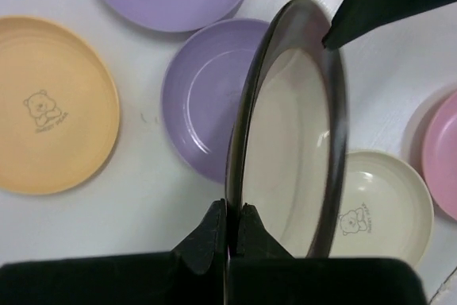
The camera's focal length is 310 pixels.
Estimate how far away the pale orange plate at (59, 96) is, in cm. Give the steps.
Physical size ≈ 19.0 cm
Edges: (59, 26), (59, 191)
Size in the image = 191 - 26 = 165 px
Depth = focal length · physical size / size in the image = 310 · 19.0 / 165 = 35.7 cm
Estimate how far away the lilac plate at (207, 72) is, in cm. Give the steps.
Physical size ≈ 17.5 cm
Edges: (185, 160), (225, 20)
Size in the image = √((225 - 185)² + (160 - 20)²) = 146 px
Depth = focal length · physical size / size in the image = 310 · 17.5 / 146 = 37.2 cm
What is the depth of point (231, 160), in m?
0.131
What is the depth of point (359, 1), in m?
0.150
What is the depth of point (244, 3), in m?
0.380
